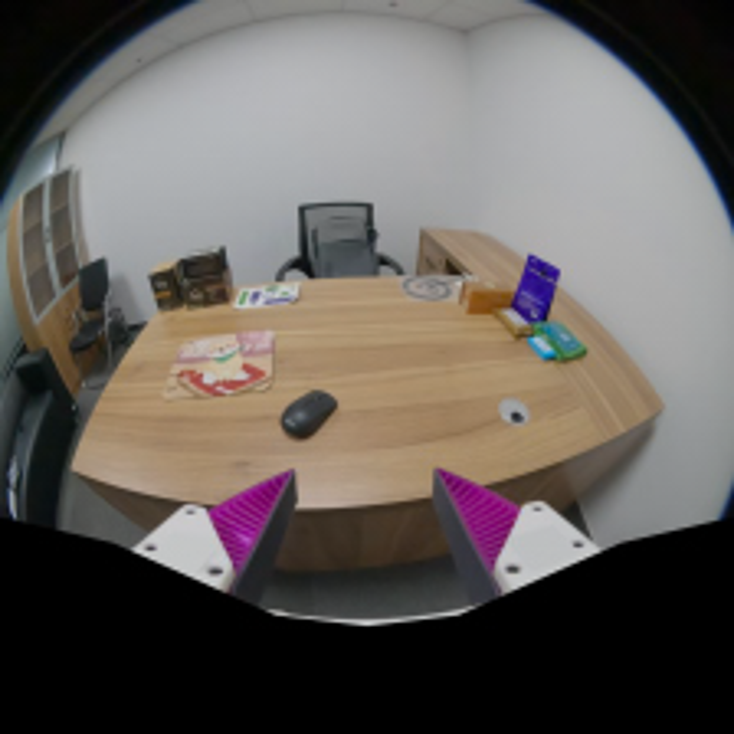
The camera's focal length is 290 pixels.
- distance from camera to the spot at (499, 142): 1181 millimeters
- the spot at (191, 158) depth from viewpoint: 1271 millimeters
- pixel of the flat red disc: can't see any flat red disc
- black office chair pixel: (339, 240)
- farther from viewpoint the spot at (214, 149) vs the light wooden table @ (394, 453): the spot at (214, 149)
